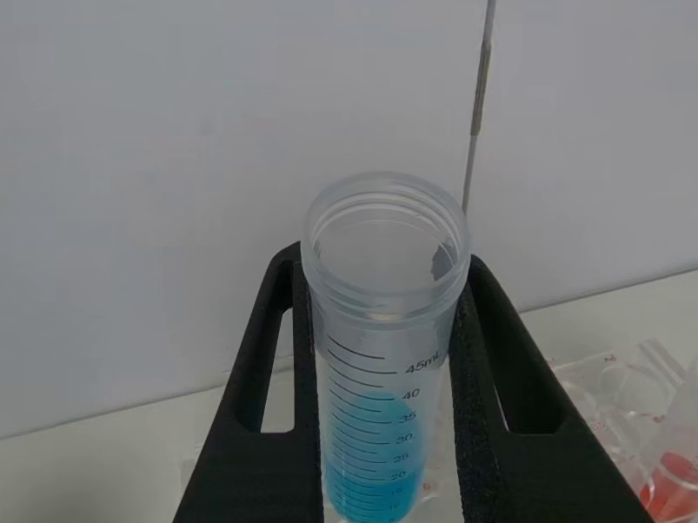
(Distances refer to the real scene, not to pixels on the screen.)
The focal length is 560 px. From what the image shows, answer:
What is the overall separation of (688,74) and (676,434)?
0.658 feet

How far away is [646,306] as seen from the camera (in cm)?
42.5

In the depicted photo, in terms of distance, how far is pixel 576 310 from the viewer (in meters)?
0.42

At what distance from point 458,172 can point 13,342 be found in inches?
10.11

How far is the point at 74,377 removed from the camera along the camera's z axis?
12.62 inches

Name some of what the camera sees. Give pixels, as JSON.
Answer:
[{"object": "tube", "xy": [378, 378]}]

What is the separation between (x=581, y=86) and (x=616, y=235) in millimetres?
132

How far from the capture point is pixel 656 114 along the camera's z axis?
325 millimetres

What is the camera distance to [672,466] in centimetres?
22.8

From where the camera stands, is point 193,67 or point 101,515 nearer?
point 193,67

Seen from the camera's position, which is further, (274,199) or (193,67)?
(274,199)

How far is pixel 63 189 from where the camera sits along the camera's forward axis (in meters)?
0.25

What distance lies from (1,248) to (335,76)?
17.5cm

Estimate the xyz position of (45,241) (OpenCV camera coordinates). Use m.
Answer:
(-0.144, -0.010, 0.261)

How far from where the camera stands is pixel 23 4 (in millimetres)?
199

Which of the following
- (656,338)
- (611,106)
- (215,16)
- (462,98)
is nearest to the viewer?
(215,16)

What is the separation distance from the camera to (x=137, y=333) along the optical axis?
1.027 ft

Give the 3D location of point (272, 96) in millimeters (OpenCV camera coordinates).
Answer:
(-34, -73, 249)
